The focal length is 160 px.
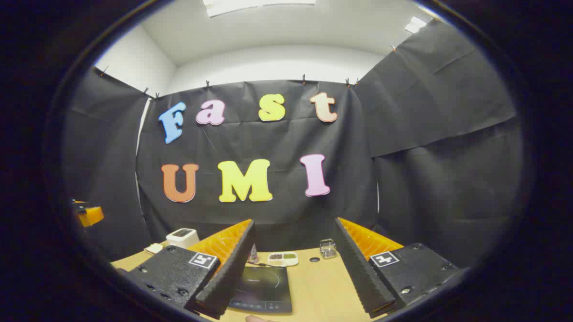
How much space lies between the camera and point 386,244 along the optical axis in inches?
3.20

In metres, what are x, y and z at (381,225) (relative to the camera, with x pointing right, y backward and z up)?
(0.665, -0.856, -0.523)

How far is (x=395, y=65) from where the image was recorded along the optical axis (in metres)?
0.602

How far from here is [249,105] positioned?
3.662ft

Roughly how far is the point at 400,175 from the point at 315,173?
55.7 cm

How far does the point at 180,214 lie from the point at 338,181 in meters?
1.191

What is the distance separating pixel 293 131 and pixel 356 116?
0.508 meters

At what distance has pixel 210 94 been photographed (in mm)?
1117

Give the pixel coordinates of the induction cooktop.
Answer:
(264, 283)

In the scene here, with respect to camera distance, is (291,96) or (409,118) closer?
(409,118)

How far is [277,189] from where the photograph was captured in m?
0.998

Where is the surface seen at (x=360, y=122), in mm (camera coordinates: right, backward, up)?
(567, -1055, 339)

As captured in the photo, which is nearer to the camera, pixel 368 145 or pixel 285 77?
pixel 368 145

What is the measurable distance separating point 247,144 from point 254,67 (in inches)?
57.62

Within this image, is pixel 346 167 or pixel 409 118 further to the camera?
pixel 346 167

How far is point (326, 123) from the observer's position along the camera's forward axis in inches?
43.13

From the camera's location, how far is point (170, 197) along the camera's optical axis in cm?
90.2

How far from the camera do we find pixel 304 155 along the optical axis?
1.050 metres
